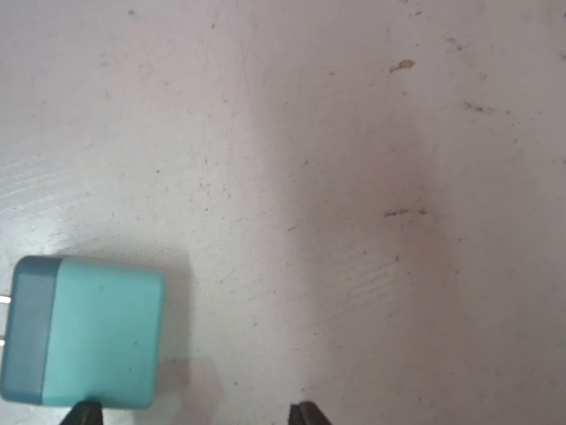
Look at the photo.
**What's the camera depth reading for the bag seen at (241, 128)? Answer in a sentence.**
I'd need a view that shows the bag, and this one doesn't.

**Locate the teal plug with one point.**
(97, 333)

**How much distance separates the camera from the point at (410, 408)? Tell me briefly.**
Roughly 13.9 cm.

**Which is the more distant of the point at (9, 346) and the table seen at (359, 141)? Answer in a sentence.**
The table seen at (359, 141) lies farther out.

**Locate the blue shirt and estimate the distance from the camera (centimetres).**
I'd need a view that shows the blue shirt, and this one doesn't.

